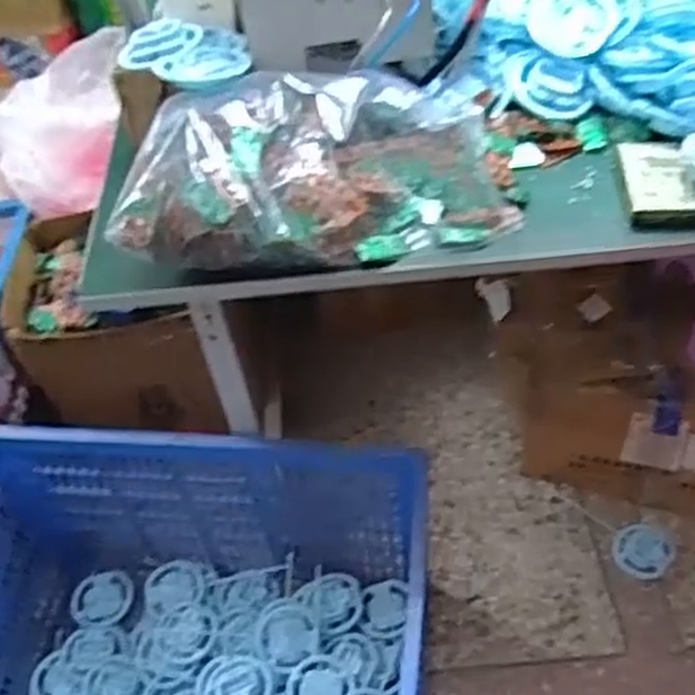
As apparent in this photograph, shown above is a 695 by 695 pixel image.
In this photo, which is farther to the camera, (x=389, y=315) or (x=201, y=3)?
(x=389, y=315)

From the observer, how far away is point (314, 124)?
87.3 centimetres

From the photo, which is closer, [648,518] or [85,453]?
[85,453]

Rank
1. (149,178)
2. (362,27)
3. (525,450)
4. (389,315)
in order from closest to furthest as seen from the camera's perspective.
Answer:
(149,178) → (362,27) → (525,450) → (389,315)

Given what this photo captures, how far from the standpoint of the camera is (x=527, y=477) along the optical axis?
5.149 feet

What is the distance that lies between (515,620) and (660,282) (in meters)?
0.679

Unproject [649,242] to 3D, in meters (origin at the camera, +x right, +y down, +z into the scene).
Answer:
(0.340, -0.117, 0.890)

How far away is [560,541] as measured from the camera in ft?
4.887

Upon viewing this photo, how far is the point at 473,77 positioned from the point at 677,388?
75.0 cm

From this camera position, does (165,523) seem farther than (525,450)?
No

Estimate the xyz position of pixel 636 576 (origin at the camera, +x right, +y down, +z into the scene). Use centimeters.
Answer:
(53.4, 42.1, 143.0)

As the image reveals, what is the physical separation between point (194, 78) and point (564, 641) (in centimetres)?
106.8

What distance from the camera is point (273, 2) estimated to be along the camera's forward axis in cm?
91.3

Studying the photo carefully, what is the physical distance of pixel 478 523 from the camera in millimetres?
1493

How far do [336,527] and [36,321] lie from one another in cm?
62.2

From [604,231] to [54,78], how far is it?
125.7 cm

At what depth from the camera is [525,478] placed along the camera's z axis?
156.8 centimetres

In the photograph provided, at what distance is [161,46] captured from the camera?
966 mm

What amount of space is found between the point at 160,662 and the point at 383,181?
0.888 meters

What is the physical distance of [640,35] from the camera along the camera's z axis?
991mm

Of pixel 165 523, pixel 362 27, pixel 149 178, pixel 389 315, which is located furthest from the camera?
pixel 389 315

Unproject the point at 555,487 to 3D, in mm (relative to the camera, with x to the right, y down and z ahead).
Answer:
(413, 277, 1549)

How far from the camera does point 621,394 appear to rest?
56.33 inches
